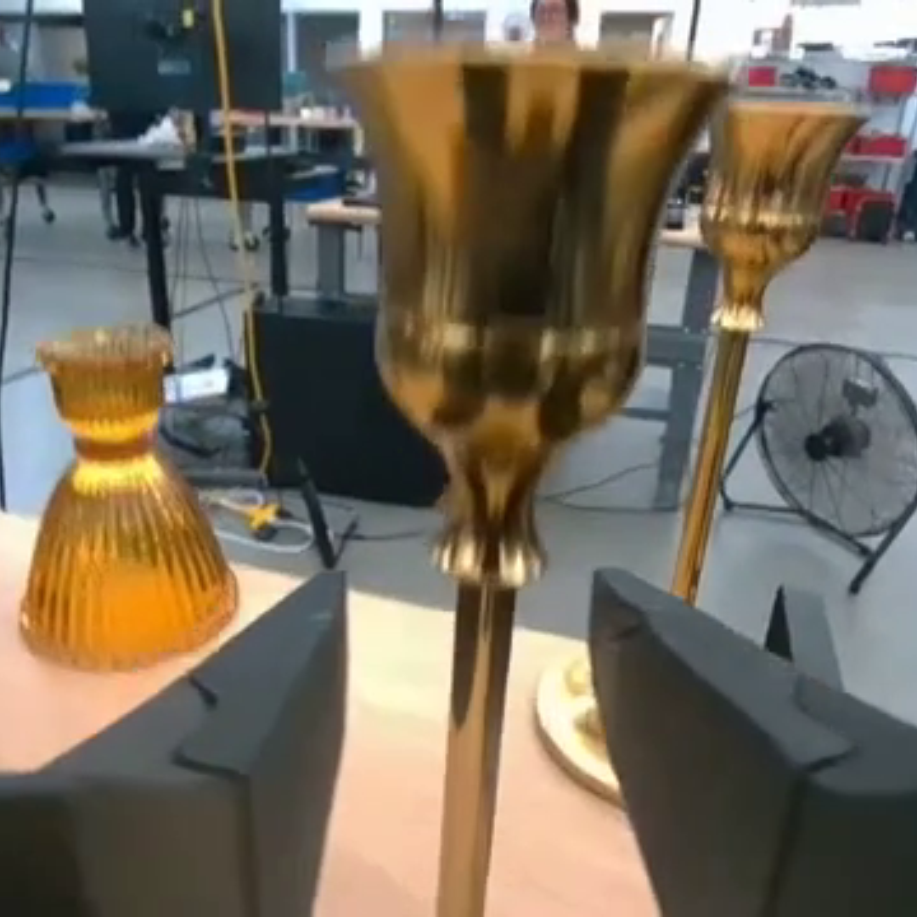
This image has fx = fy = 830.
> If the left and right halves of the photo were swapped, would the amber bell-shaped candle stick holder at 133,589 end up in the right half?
yes
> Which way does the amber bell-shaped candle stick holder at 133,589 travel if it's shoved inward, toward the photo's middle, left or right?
right
